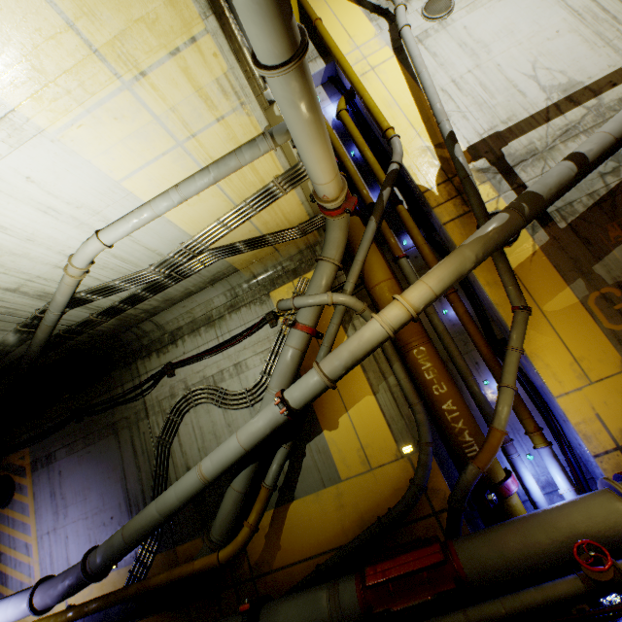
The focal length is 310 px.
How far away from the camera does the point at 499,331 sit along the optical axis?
6.57 metres

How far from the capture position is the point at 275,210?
6145mm

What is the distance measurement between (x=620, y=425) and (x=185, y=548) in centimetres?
888

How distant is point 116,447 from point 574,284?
1099 centimetres

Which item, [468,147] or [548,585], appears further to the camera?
[468,147]

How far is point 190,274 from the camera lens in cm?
679

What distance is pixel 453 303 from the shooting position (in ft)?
21.6

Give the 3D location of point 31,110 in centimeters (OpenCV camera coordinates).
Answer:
(-291, -209, 324)

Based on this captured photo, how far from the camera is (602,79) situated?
6.74 m

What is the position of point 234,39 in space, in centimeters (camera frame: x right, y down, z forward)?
(-85, -302, 346)

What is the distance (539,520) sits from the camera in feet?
14.8

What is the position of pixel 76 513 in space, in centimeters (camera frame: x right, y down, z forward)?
(-589, 509, 781)

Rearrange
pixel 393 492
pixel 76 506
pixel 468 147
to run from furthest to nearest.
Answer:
pixel 76 506 > pixel 468 147 > pixel 393 492

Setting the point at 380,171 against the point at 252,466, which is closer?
the point at 252,466

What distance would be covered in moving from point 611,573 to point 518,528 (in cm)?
103

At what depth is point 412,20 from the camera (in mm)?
8438

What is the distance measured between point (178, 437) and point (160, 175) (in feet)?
19.6

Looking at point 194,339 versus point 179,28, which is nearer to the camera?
point 179,28

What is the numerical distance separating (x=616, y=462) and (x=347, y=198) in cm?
648

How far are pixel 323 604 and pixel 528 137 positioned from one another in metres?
9.85

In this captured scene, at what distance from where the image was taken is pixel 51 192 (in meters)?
4.11

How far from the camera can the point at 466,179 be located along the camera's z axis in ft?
21.6

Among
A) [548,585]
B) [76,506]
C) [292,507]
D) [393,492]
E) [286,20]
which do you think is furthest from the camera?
[76,506]
